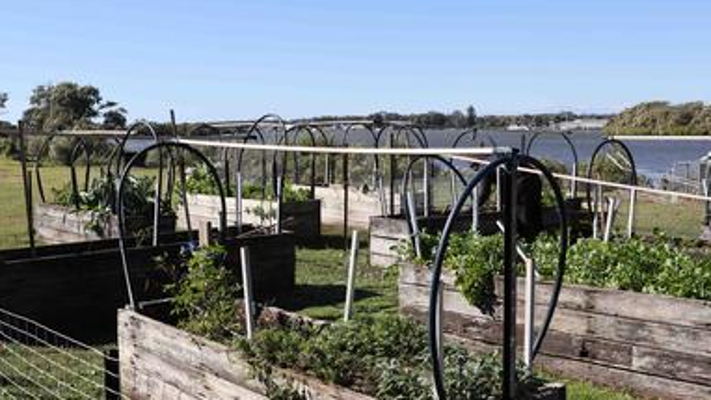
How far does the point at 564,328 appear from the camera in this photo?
613 centimetres

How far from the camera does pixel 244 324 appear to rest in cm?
552

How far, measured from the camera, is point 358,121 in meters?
13.7

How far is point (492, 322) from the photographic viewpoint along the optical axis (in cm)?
650

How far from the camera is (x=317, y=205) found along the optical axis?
44.2ft

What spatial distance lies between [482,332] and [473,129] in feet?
26.3

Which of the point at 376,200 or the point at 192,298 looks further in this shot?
the point at 376,200

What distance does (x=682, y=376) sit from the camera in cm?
552

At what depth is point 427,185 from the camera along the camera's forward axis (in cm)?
1155

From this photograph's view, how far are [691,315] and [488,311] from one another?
1.53 meters

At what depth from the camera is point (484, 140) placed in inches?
709

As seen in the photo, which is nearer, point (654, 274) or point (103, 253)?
point (654, 274)

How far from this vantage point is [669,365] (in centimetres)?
558

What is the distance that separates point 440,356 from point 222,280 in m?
2.42

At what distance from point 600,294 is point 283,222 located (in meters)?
6.97

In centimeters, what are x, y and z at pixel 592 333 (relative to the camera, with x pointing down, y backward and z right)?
(95, -597, 167)

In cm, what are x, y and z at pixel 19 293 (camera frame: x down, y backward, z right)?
(87, -746, -316)

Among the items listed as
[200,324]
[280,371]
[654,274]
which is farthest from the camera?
[654,274]

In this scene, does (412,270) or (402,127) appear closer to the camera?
(412,270)

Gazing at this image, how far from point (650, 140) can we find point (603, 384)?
2.73 m

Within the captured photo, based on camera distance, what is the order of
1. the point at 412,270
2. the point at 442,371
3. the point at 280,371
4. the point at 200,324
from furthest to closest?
the point at 412,270 > the point at 200,324 > the point at 280,371 > the point at 442,371

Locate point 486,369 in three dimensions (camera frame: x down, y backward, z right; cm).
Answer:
(78, -381, 60)

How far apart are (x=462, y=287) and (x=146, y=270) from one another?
10.7 feet
